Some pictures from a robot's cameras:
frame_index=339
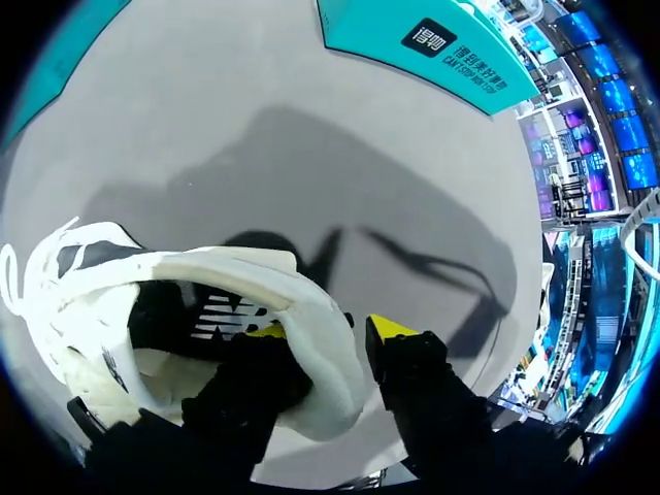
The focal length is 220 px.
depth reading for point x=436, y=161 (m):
0.23
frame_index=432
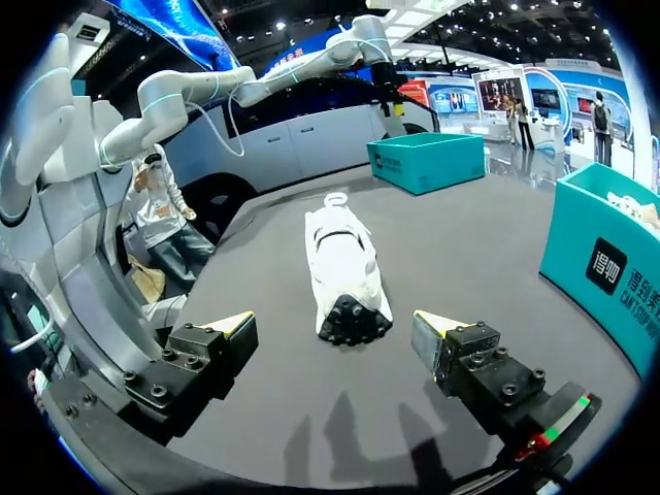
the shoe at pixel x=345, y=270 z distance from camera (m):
0.20
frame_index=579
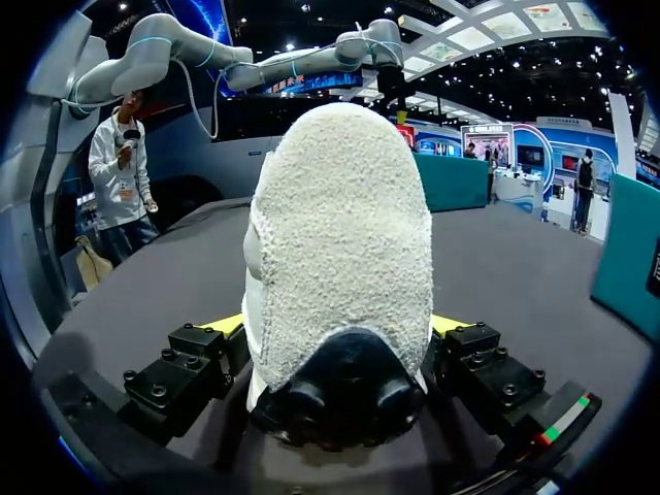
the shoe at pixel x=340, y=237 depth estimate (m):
0.06
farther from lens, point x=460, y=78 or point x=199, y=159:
point x=460, y=78
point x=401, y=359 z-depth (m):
0.06
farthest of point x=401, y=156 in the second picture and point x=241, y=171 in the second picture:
point x=241, y=171 in the second picture
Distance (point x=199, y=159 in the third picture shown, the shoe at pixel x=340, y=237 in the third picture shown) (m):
2.77
